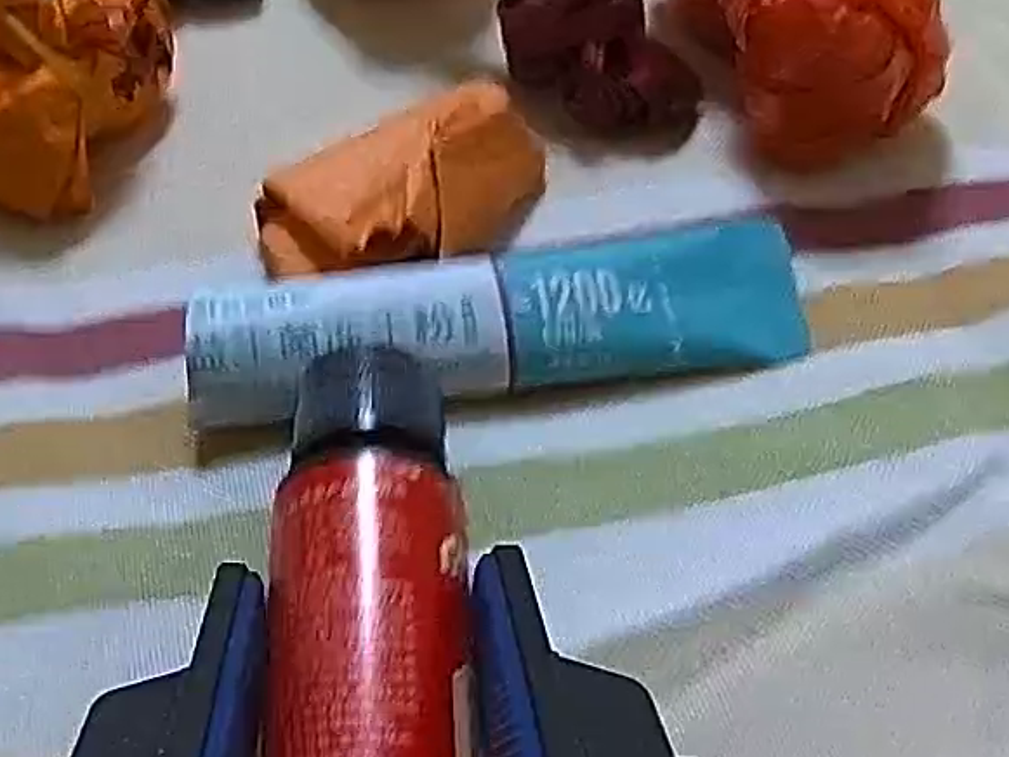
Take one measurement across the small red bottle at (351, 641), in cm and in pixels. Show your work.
Physical size ≈ 2.0 cm
Edge pixels: (270, 642), (470, 640)
Apparent size = sqrt((470 - 270)^2 + (642 - 640)^2) = 200 px
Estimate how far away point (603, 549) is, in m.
0.135
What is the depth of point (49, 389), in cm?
15.8
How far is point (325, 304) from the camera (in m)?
0.146
